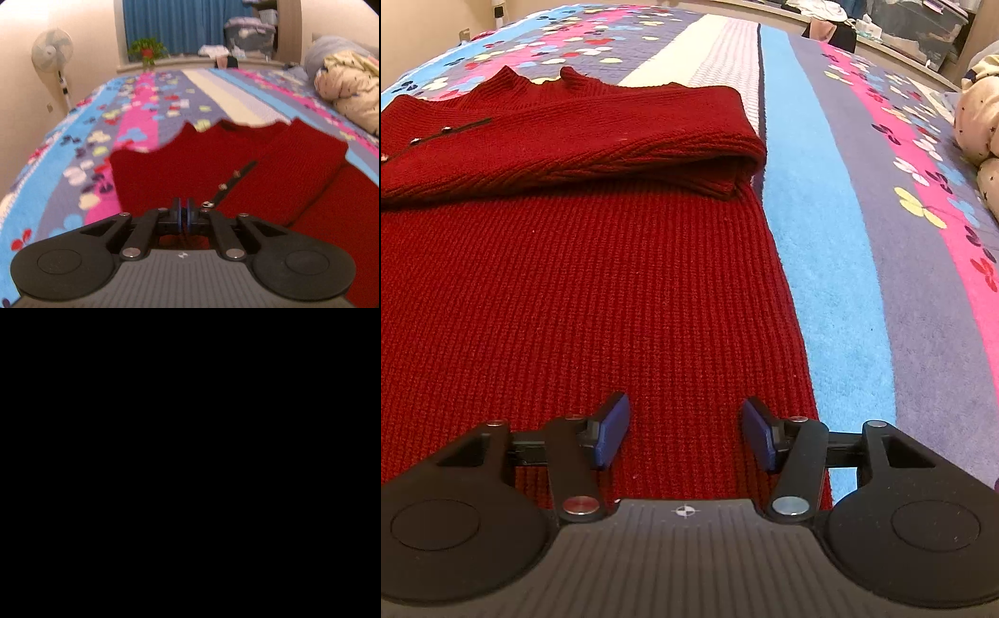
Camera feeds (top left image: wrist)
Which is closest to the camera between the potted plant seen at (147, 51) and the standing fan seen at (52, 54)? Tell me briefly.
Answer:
The nearer one is the standing fan.
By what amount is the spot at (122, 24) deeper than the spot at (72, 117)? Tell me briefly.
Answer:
Estimated 1.04 meters.
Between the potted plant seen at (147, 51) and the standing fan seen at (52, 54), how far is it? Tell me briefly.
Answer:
About 1.02 meters apart.
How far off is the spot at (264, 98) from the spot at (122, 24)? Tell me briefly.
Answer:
Approximately 2.03 meters.
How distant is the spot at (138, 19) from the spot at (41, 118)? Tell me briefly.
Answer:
It comes to 1.73 meters.
